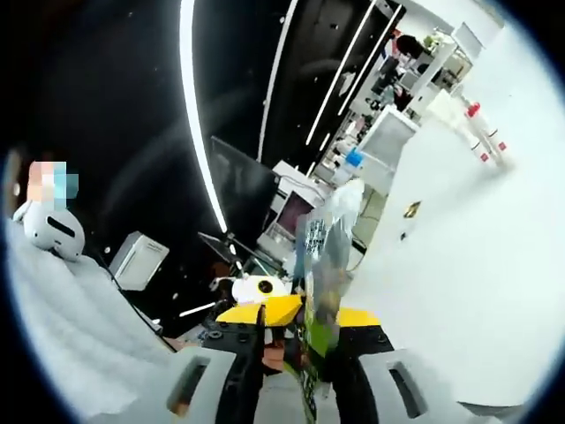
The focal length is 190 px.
What's the camera depth reading for pixel 450,246 (inches)?

10.1 inches

So which is further, pixel 412,139 or pixel 259,104?

Pixel 259,104

Pixel 355,245 vs pixel 287,115: is the first one nearer the camera?

Yes

Out of pixel 298,312 and pixel 383,88, which one is the farther away?

Pixel 383,88

Pixel 298,312 from pixel 355,245, distance (inches)?

35.6 inches

Estimate, in the real 3D scene, the distance from pixel 412,139 to pixel 287,115. I need it in inches.

139.0 inches

